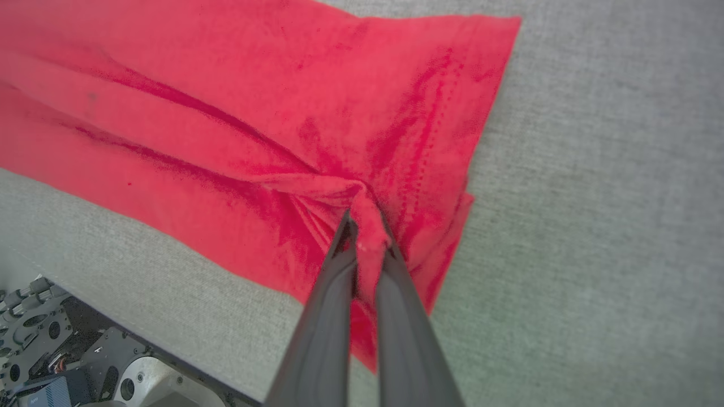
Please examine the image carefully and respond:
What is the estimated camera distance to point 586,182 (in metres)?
0.10

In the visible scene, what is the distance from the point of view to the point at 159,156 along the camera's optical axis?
0.13 m

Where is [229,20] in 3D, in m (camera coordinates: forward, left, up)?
(0.119, 0.057, 0.078)

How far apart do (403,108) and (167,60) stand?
0.11 m

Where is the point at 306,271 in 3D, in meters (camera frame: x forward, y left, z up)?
(0.110, 0.021, -0.029)

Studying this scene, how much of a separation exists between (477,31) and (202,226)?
136 mm

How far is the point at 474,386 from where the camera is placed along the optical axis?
0.10 metres

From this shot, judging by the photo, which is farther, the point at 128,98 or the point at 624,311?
the point at 128,98

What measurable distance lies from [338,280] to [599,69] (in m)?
0.12

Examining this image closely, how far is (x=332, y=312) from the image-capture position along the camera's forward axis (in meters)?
0.07

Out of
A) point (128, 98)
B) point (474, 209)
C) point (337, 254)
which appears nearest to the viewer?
point (337, 254)

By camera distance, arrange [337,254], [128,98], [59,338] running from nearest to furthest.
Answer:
[337,254] < [128,98] < [59,338]

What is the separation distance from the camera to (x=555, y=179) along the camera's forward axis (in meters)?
0.10

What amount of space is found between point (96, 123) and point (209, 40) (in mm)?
73

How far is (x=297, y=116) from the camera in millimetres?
108

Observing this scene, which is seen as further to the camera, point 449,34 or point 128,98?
point 128,98

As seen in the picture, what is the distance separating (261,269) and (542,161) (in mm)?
117

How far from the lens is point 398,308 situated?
6.5cm

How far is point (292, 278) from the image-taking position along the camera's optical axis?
11.2cm

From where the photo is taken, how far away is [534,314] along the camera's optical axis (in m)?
0.10

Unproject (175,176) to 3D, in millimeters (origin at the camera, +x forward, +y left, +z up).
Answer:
(127, 86, 11)

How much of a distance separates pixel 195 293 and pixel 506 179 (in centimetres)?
14.5

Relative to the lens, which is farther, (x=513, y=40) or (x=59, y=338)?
(x=59, y=338)
